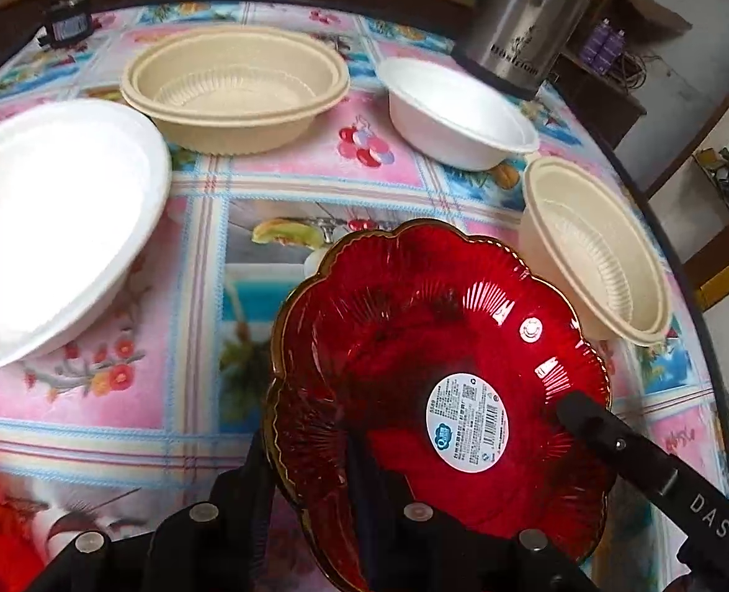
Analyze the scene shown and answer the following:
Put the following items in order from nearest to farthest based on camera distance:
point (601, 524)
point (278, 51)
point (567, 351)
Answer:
point (601, 524) → point (567, 351) → point (278, 51)

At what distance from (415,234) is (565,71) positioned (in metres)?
1.405

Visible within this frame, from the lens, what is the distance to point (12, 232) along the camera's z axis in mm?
131

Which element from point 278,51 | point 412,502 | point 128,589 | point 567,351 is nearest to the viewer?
point 128,589

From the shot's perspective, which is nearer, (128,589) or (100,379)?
(128,589)

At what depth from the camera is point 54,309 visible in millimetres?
137

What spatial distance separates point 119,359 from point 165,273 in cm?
4.8

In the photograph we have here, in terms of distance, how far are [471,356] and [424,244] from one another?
0.055 m

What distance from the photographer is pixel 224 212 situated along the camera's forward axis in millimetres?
191

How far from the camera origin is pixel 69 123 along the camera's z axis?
5.24 inches

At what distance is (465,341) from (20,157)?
240mm

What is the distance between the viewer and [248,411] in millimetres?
144

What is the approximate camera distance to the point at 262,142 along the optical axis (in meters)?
0.205

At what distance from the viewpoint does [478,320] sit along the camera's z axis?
179 millimetres

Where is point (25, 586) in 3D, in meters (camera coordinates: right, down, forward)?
(-0.131, 0.113, 0.070)

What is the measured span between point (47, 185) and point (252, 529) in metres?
0.187

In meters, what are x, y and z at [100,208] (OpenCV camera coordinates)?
(-0.122, -0.046, 0.147)

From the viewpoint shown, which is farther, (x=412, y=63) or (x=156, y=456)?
(x=412, y=63)

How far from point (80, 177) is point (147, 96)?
87 mm

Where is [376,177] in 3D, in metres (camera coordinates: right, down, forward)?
(0.009, -0.076, 0.238)

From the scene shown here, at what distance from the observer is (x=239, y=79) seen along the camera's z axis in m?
0.255

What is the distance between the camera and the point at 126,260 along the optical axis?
0.105 metres

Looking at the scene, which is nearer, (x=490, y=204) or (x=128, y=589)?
(x=128, y=589)
